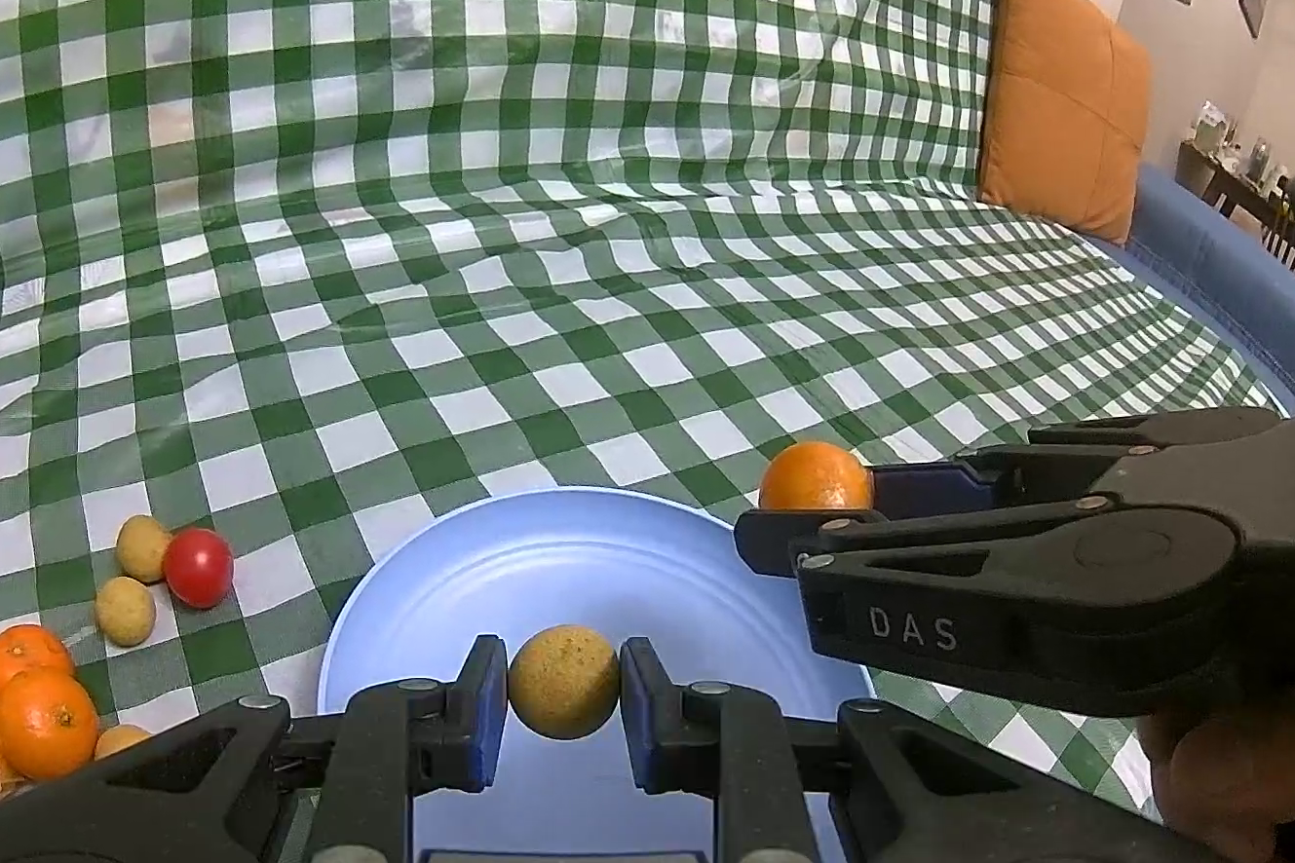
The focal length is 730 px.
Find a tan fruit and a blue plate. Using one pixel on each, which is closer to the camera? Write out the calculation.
Tan fruit: pixel (562, 682), depth ≈ 13.4 cm
Blue plate: pixel (587, 555), depth ≈ 30.4 cm
Comparison: 13.4 < 30.4
Answer: tan fruit
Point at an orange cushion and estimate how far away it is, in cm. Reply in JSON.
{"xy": [1064, 91], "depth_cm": 80.9}
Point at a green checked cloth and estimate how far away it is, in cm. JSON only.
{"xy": [488, 267], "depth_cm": 46.5}
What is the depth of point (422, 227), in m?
0.49
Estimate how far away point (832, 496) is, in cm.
20.4
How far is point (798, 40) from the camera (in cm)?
62.9
